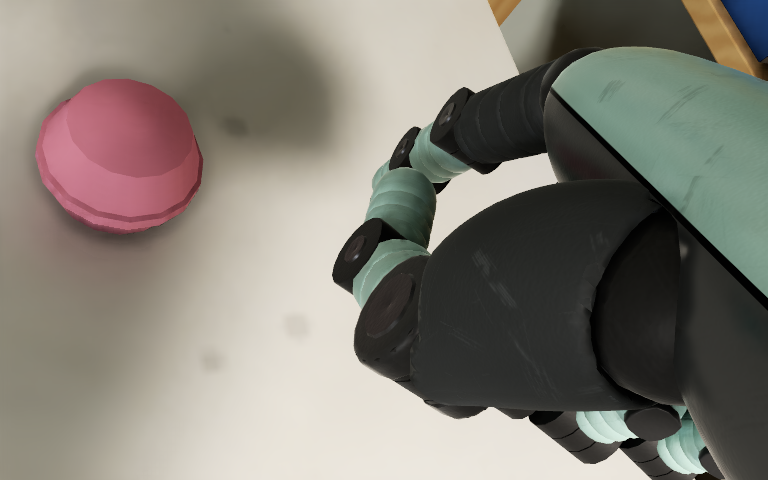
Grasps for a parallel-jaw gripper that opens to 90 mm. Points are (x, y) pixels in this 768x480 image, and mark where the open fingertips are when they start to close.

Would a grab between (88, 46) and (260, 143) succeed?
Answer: No

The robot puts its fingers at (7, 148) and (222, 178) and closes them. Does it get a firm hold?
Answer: Yes

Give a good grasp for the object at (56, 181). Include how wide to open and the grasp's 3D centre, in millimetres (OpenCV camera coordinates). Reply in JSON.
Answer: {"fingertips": [[6, 133], [222, 197]], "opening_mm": 87, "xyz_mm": [-110, -30, 289]}

